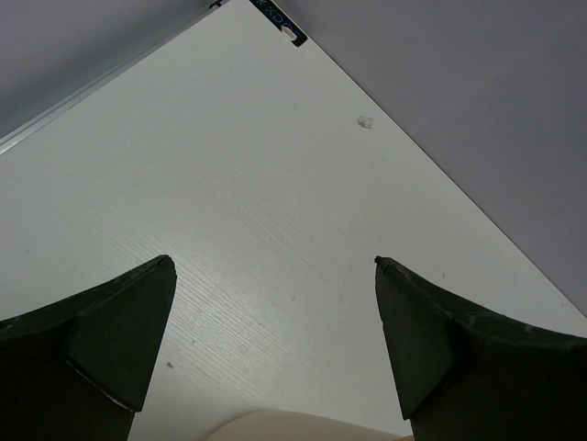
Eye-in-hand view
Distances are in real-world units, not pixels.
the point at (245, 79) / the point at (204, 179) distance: 16.5 centimetres
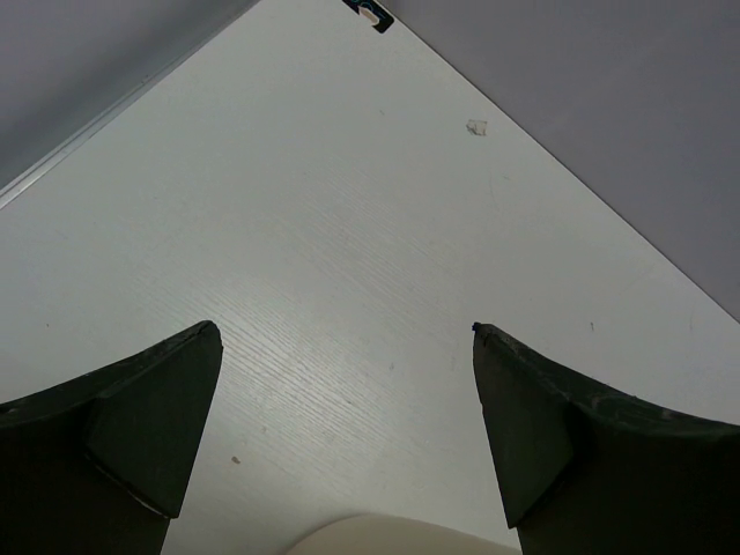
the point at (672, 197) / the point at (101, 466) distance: 62.5 centimetres
